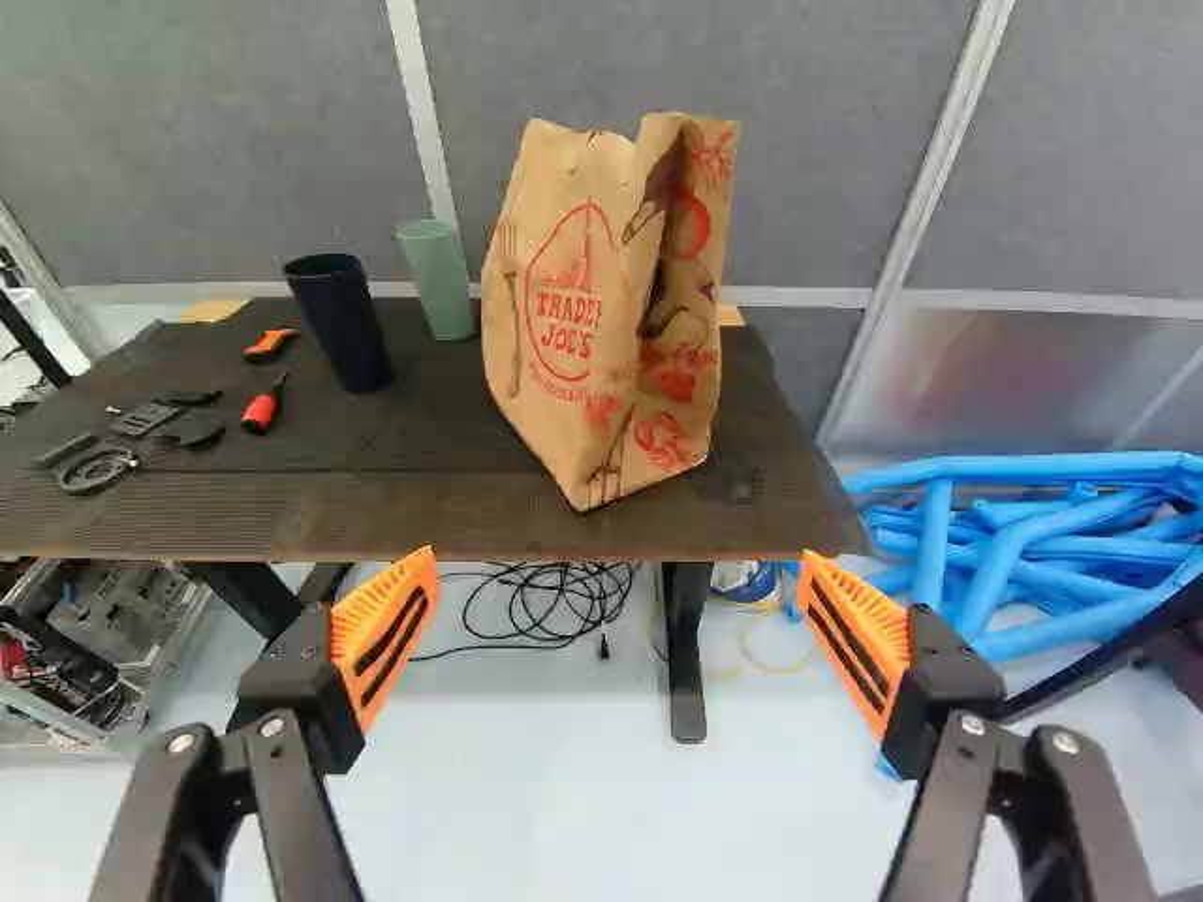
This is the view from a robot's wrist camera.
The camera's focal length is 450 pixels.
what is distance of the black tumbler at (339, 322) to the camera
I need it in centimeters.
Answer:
56.4 cm
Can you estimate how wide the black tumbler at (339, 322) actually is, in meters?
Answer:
0.078 m
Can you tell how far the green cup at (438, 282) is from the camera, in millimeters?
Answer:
688 mm
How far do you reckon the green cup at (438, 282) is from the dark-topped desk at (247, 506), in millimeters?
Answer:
410 mm
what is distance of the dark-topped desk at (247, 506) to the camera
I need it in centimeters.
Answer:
47.1 cm
